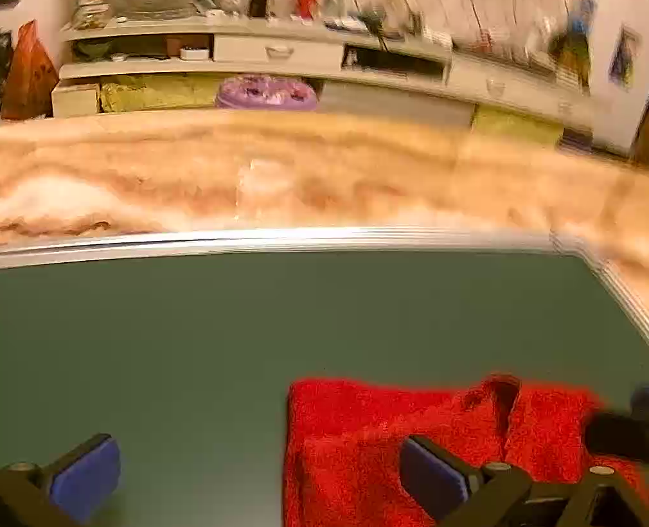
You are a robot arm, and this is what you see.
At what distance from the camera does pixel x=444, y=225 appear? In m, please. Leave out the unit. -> 0.365
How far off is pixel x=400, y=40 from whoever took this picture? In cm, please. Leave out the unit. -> 179.1
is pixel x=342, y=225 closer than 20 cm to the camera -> nope
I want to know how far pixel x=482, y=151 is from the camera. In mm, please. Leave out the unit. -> 529
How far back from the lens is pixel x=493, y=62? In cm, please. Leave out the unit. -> 189.8
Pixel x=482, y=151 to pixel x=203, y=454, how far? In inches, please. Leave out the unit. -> 18.7
